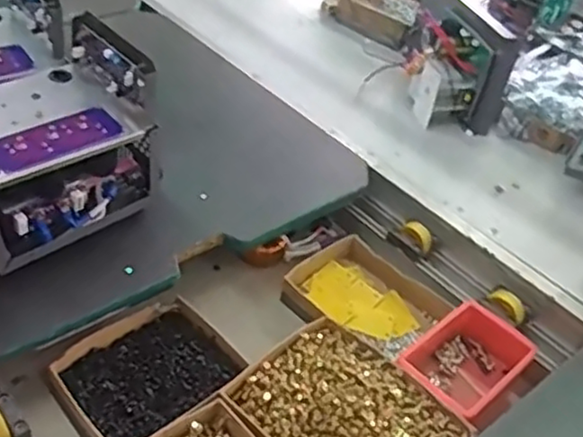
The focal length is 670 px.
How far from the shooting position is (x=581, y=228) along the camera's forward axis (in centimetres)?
89.8

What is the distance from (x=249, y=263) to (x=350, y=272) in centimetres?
13.2

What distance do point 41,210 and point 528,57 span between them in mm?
827

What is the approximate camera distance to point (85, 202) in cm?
74.3

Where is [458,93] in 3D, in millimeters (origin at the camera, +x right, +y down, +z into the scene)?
(251, -189, 1023)

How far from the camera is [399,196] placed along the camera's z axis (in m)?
0.924

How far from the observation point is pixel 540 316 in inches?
31.94

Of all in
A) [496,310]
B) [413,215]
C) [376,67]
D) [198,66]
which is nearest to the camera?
[496,310]

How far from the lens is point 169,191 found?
2.663 feet

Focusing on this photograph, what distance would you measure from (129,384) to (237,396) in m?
0.116

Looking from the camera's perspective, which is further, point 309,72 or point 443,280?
point 309,72

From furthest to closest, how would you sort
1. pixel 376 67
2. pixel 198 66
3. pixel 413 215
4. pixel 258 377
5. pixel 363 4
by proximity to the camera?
1. pixel 363 4
2. pixel 376 67
3. pixel 198 66
4. pixel 413 215
5. pixel 258 377

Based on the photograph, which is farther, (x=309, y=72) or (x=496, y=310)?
(x=309, y=72)

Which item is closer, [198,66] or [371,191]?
[371,191]

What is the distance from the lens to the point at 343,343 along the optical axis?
0.741m

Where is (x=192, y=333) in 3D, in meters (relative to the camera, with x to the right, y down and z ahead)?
(-0.112, 0.129, 0.749)

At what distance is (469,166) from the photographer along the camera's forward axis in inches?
38.79

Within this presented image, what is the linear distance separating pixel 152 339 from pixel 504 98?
0.661 metres

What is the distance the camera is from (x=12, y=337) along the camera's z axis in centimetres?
64.2

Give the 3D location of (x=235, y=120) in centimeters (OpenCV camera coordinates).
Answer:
(-8.1, -14.0, 95.8)

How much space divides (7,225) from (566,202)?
0.721 m

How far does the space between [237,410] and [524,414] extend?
27.8cm

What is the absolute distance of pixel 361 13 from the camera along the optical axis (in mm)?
1258
